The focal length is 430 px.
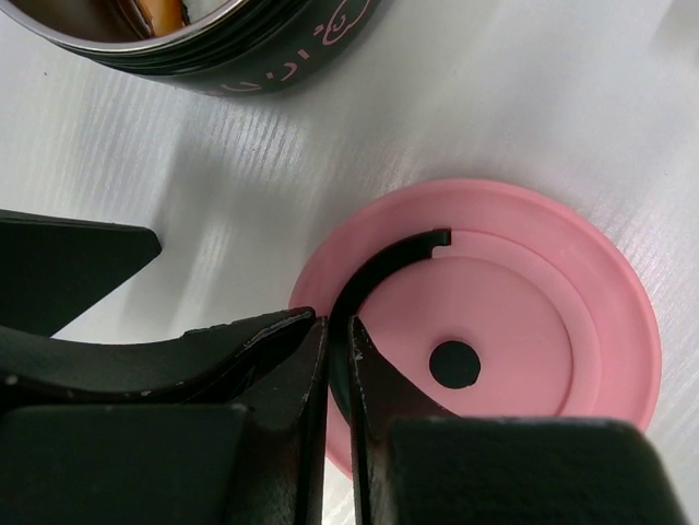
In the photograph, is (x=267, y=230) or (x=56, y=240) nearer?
(x=56, y=240)

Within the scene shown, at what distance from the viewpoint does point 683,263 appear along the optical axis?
0.14 m

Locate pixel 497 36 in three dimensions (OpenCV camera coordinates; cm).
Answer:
(4.8, -7.5, 13.8)

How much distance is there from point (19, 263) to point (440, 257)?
0.14 meters

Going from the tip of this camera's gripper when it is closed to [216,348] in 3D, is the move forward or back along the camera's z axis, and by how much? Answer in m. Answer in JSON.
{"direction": "back", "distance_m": 0.054}

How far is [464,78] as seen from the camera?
5.61 inches

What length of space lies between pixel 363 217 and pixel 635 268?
92 millimetres

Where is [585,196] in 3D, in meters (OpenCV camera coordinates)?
(0.078, -0.023, 0.140)

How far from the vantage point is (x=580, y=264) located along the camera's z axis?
0.434 ft

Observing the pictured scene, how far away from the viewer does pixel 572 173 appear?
0.14 meters

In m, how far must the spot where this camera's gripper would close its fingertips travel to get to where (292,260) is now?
0.04

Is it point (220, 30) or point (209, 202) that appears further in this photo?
point (209, 202)

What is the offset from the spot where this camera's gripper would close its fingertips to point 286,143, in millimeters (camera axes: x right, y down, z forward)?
(-20, -66, 12)

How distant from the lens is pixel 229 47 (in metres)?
0.10

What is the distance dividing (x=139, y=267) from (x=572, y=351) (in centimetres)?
16.6

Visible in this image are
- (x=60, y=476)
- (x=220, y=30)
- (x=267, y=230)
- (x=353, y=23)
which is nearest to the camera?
(x=60, y=476)

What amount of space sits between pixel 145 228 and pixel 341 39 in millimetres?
109

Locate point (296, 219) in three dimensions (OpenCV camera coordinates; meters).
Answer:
(-0.020, -0.018, 0.166)

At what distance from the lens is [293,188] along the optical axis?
164 millimetres

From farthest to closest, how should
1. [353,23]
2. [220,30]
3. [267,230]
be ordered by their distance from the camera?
[267,230] > [353,23] > [220,30]

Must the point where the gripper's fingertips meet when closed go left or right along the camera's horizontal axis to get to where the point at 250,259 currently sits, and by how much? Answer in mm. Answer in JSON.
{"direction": "left", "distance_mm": 36}

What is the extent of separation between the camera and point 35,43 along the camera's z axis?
0.592ft

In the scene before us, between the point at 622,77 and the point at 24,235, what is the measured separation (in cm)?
19.3

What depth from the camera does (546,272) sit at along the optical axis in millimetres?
136

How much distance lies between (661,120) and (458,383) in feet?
0.35

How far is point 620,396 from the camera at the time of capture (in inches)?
5.35

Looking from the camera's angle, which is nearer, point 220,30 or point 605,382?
point 220,30
